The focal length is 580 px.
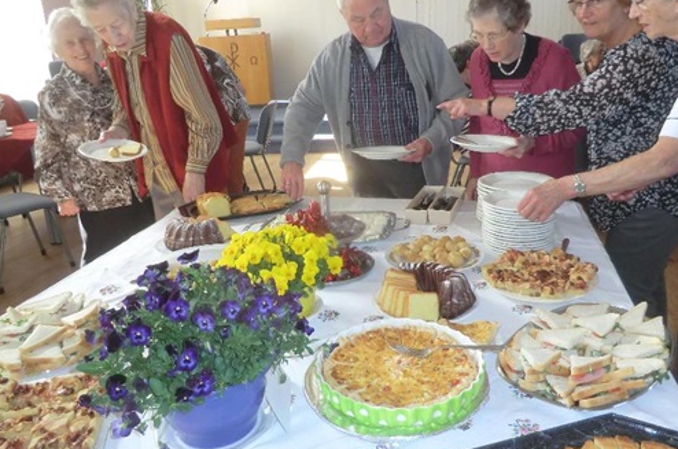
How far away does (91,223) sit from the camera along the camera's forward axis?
252 centimetres

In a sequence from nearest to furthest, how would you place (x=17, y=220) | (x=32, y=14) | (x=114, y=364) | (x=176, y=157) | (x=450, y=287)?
1. (x=114, y=364)
2. (x=450, y=287)
3. (x=176, y=157)
4. (x=17, y=220)
5. (x=32, y=14)

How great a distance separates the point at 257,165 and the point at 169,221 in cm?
483

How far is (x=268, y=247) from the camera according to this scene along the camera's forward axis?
3.80ft

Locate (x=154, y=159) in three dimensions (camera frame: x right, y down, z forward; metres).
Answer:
(-0.72, -0.25, 2.29)

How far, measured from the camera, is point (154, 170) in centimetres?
230

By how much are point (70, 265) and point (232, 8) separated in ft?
16.7

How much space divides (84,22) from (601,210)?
1.91 meters

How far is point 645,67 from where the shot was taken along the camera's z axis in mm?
1639

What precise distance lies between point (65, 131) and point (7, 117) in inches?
124

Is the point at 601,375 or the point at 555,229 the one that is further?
the point at 555,229

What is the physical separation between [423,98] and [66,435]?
6.21ft

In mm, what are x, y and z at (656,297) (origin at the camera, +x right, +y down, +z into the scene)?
(1157, 265, 2102)

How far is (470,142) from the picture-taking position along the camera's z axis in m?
2.05

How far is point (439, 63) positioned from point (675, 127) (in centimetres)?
123

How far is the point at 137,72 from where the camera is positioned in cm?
215

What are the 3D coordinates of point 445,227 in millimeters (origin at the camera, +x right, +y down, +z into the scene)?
(356, 9, 1938)

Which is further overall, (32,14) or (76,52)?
(32,14)

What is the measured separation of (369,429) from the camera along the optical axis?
945mm

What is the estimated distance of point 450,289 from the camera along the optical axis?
1.34m

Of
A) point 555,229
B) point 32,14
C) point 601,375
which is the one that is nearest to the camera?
point 601,375

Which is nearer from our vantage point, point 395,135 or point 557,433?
point 557,433

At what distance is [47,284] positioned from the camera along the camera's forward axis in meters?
3.91
